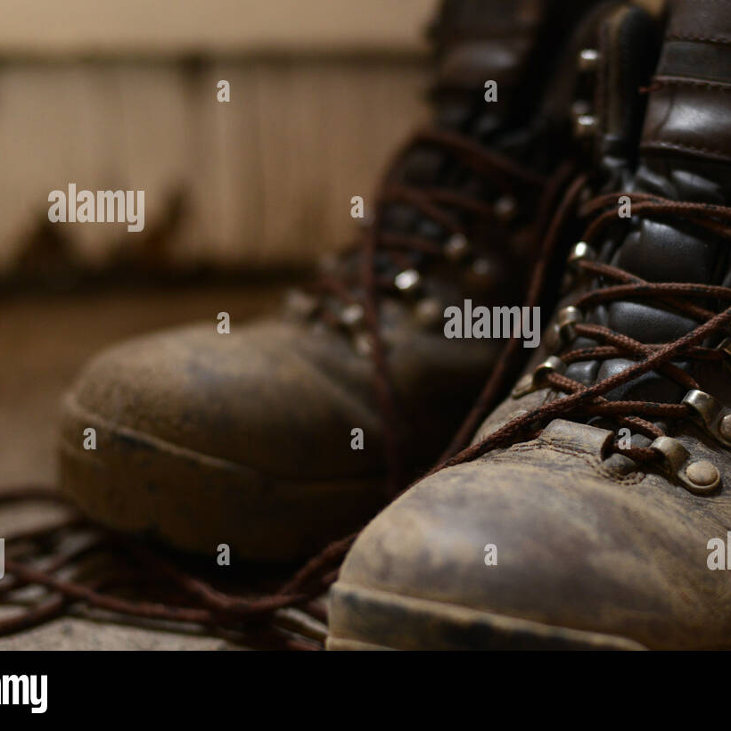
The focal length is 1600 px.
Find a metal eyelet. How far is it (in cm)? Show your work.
Location: (685, 468)
Edges: (653, 440), (716, 489)
Apparent span = √((716 - 653)² + (489 - 440)²) = 80 px
True span ≈ 1.9 cm
Depth = focal length · true span / apparent span = 1600 · 1.9 / 80 = 38.0 cm
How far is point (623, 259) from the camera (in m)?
0.423
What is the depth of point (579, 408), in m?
0.396
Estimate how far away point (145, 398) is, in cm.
45.5
